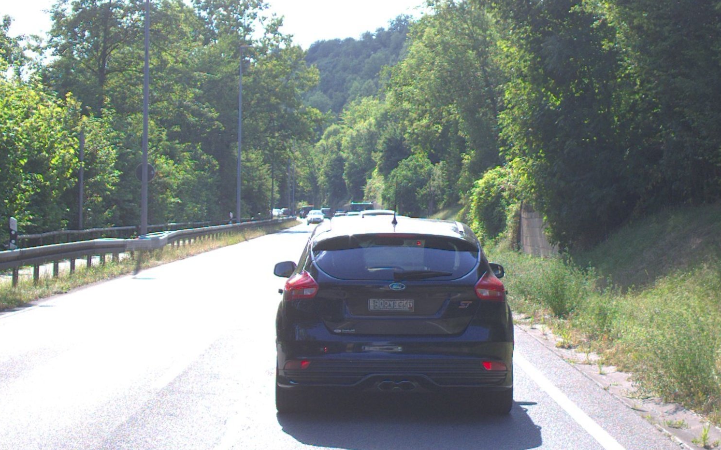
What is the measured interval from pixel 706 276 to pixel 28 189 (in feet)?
81.9

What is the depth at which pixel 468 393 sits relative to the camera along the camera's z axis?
1152 cm

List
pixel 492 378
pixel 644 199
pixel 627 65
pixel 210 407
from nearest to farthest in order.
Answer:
pixel 492 378 < pixel 210 407 < pixel 627 65 < pixel 644 199

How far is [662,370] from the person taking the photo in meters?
13.8

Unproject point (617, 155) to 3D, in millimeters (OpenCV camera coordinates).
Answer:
(5219, -1396, 33513)

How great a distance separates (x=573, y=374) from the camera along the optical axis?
15.4 m

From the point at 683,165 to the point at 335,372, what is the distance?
2117 centimetres

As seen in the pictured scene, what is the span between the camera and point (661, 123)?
32.1 m

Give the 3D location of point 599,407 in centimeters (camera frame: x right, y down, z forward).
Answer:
(186, 141, 1286)

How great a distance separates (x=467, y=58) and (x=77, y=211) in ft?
88.6

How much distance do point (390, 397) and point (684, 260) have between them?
1488cm

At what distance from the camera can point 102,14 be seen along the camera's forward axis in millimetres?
75238

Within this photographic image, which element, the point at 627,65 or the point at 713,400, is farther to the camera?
the point at 627,65

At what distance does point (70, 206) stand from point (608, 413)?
39.6 m

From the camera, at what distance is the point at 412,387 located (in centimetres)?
1177

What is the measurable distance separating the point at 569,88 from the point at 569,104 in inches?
42.4

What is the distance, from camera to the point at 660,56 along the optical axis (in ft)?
89.7

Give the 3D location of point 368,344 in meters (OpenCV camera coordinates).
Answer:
(0.06, 0.82, 11.47)

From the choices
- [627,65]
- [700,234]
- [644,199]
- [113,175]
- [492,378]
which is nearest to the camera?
[492,378]

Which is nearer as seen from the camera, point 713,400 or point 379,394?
point 379,394

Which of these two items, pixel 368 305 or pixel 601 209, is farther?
pixel 601 209

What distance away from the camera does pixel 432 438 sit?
11207mm

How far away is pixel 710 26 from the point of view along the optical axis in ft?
78.3
